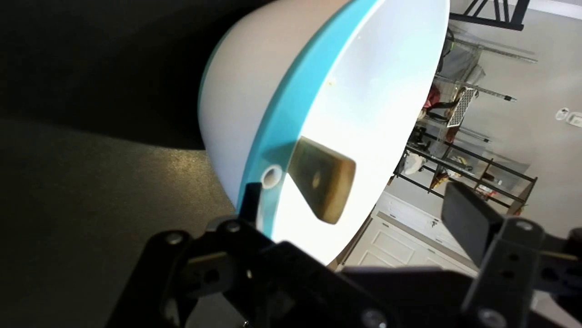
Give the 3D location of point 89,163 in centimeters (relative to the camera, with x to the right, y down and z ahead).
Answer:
(-15.9, -0.1, 26.1)

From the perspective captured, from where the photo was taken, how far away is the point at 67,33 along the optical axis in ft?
0.69

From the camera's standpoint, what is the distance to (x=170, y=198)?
35.0 cm

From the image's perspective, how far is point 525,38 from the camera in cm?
207.9

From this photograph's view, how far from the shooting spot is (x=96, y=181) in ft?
0.89

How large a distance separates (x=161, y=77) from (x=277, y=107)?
6.35 inches

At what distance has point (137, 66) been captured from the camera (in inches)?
10.12

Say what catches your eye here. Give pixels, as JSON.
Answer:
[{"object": "spoon handle", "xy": [318, 182]}]

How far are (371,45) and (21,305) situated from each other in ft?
1.32

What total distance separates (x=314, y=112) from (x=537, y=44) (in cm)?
231.2

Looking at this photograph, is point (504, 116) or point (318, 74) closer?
point (318, 74)

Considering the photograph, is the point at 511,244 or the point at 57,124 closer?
the point at 511,244

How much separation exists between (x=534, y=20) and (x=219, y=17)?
7.870ft

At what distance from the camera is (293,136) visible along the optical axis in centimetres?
17.3

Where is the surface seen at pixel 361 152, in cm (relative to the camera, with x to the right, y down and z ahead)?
(8.8, -1.6, 43.0)

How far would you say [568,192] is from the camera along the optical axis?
102.47 inches

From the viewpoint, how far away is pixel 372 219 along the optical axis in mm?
4584

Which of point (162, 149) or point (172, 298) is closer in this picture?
point (172, 298)
